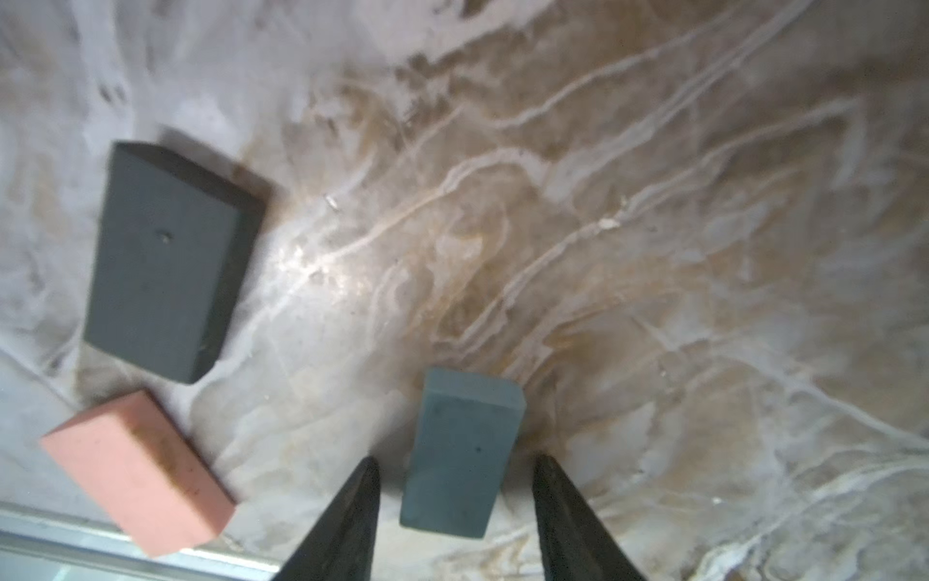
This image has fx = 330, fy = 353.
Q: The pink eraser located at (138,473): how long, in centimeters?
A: Estimated 4.5 cm.
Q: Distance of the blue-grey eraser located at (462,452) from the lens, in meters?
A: 0.081 m, roughly.
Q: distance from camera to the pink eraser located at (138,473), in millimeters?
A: It's 85 mm away.
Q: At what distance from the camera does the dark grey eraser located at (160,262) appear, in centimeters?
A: Approximately 6.6 cm.
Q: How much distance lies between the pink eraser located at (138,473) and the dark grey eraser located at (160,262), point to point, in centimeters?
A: They're about 5.8 cm apart.
